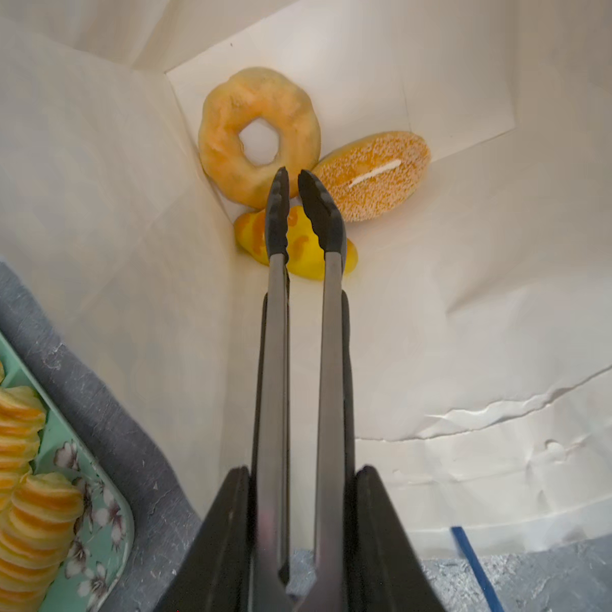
Were the yellow pastry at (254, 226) and the sesame bun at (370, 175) swapped, would the camera then see the yellow pastry to the right or left of the sesame bun?
1) right
2) left
1
Suppose someone exchanges the positions of the sesame bun and the yellow pastry; where would the sesame bun sit relative to the yellow pastry in the photo, left or right?
1) left
2) right
1
